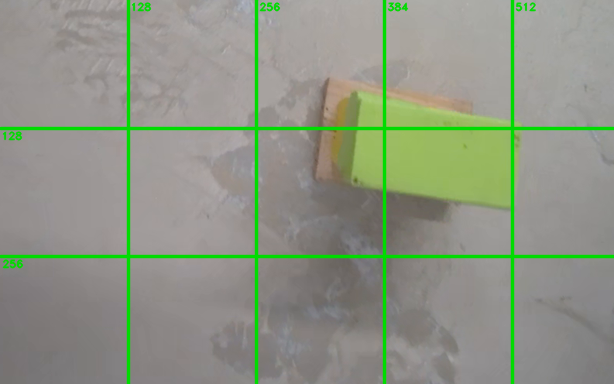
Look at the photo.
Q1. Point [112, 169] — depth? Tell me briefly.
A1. That's 0.269 metres.

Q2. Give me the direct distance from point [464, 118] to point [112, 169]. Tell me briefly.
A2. Around 0.176 metres, point to point.

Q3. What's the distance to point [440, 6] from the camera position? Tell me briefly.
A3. Approximately 0.274 metres.

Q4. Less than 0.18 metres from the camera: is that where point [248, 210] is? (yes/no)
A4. No

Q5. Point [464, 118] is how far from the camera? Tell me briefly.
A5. Looks like 0.192 metres.

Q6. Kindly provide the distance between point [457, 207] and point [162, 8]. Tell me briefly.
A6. Somewhere around 0.185 metres.

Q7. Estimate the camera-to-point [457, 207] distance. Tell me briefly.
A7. Its depth is about 0.289 metres.

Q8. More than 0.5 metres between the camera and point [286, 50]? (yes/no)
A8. No

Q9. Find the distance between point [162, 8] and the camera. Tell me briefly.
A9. It's about 0.261 metres away.

